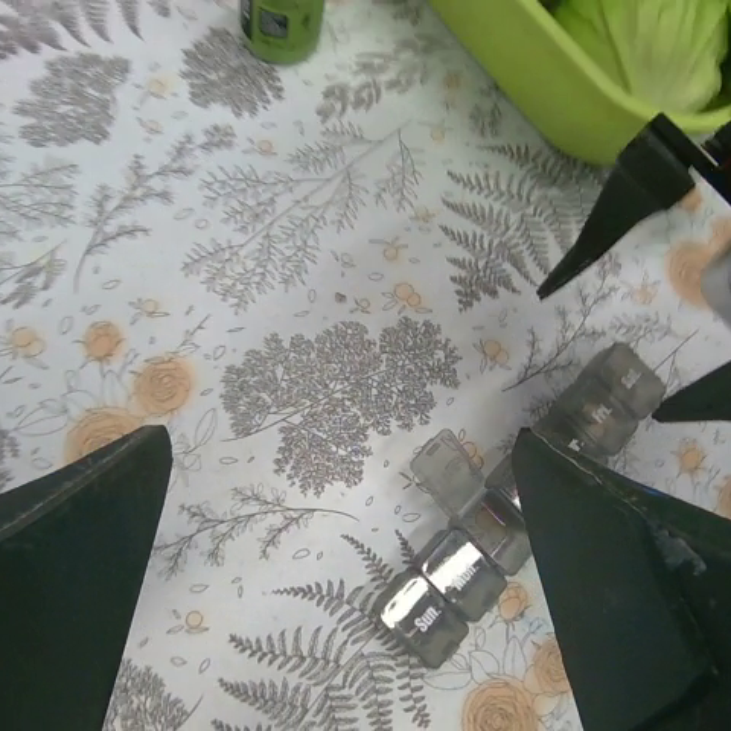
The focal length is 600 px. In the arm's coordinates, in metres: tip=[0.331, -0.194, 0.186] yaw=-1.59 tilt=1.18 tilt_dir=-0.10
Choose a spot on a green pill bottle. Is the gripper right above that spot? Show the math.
Green pill bottle: at (279, 29)
Spot straight below the gripper: (286, 498)
Gap right in the picture ≈ -0.018 m
Gap up in the picture ≈ 0.257 m
Picture right, in the arm's axes = (cos(yaw), sin(yaw)) = (cos(-1.59), sin(-1.59)) = (-0.019, -1.000)
Picture up, in the arm's axes = (-sin(yaw), cos(yaw)) = (1.000, -0.019)
Move = gap right · picture right + gap up · picture up = -0.018 · (-0.019, -1.000) + 0.257 · (1.000, -0.019) = (0.257, 0.013) m
Goal = tip + move = (0.331, -0.194) + (0.257, 0.013) = (0.588, -0.181) m
Distance to move = √(0.257² + 0.013²) = 0.257 m
Lined up (within 0.02 m)? 0.257 ≥ 0.02, so no
